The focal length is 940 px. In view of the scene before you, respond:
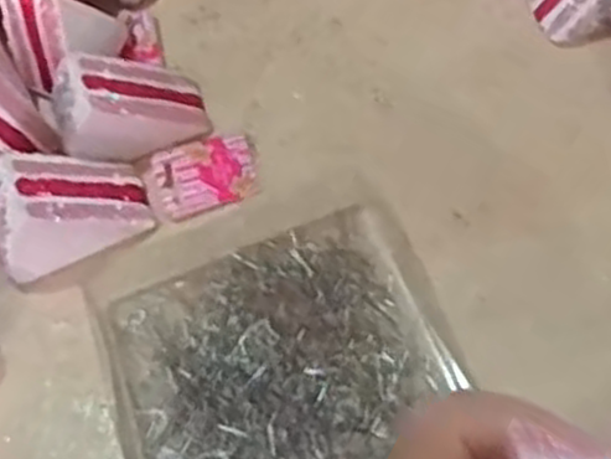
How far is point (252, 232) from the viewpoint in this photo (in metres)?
0.578

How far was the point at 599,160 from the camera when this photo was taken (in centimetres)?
57.5

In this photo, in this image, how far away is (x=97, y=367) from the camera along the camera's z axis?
0.553 metres

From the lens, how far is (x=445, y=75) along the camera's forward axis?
0.621m

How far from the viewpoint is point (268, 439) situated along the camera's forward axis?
0.520 meters

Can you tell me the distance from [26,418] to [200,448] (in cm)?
10.3

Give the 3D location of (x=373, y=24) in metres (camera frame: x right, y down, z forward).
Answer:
(0.048, -0.147, 0.650)

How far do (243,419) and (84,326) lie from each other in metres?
0.112

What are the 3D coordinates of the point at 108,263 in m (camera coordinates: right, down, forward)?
(-0.119, 0.018, 0.581)

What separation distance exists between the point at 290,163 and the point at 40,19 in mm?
183

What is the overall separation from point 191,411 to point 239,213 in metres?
0.122

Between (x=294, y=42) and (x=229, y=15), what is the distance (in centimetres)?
5.8

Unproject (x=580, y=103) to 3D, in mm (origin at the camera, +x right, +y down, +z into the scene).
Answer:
(179, -83, 597)

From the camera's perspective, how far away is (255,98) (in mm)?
630

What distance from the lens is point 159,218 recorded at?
1.941ft

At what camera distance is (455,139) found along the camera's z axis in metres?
0.596

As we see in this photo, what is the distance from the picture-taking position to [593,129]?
0.587m
